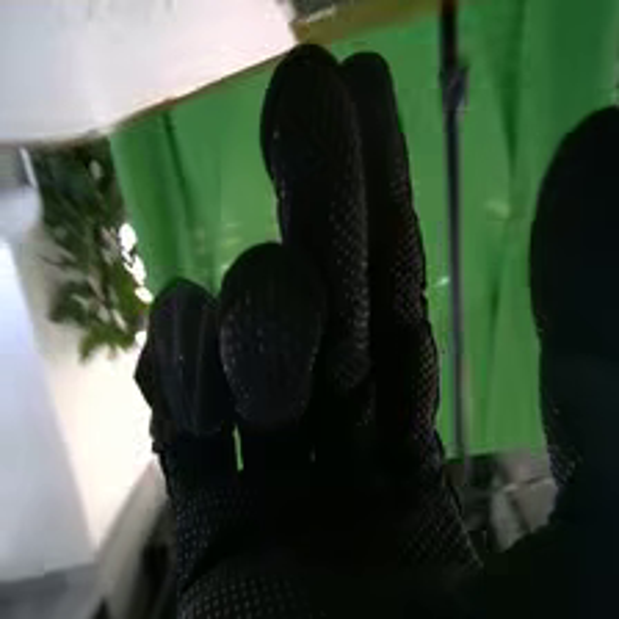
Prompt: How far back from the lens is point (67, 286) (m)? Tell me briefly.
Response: About 2.47 m.

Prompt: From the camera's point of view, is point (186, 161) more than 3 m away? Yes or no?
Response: No.

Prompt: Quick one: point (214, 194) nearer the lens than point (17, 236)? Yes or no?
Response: Yes.

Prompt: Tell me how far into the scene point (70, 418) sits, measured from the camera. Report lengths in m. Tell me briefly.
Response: Looks like 2.50 m.

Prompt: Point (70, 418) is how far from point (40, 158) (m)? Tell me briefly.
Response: I get 1.15 m.

